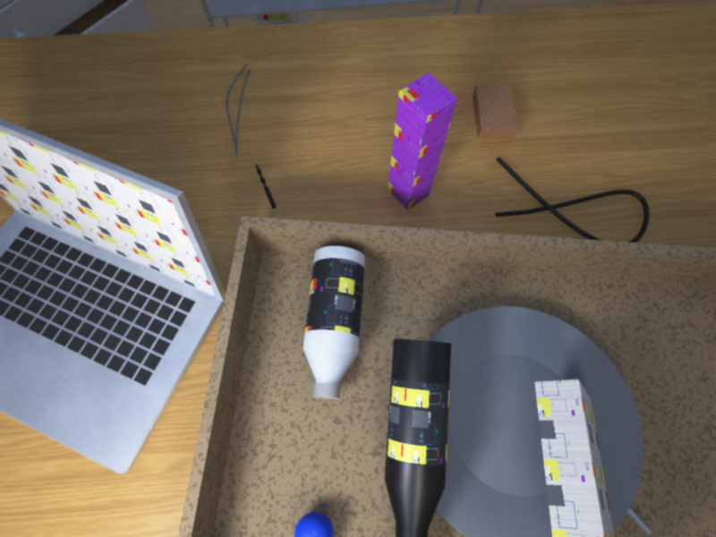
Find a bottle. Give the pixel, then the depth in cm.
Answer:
(334,317), 47.5 cm

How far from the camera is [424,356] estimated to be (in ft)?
1.379

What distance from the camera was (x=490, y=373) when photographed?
510 mm

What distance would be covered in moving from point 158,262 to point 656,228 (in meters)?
0.650

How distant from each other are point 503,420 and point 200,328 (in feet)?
1.218

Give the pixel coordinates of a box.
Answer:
[419, 139]

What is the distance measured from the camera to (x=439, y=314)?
21.29 inches

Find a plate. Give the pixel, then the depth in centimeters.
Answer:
(508, 422), 49.0 centimeters

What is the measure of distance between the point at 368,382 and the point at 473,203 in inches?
11.25

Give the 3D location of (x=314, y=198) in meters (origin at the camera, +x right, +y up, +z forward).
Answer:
(-0.061, 0.099, 0.606)

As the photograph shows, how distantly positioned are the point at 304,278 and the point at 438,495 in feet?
0.951

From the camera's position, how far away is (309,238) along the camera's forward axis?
52.6 cm

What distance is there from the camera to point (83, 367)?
50.9 centimetres

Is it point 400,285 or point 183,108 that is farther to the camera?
point 183,108

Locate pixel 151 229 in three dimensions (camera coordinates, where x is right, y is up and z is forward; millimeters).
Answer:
(-213, 40, 446)

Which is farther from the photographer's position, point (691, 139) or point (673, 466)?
point (691, 139)

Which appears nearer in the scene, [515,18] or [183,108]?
[183,108]

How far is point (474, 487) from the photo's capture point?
46.3cm

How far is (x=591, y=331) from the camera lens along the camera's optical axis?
1.747 ft

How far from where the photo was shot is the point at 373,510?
1.514 feet
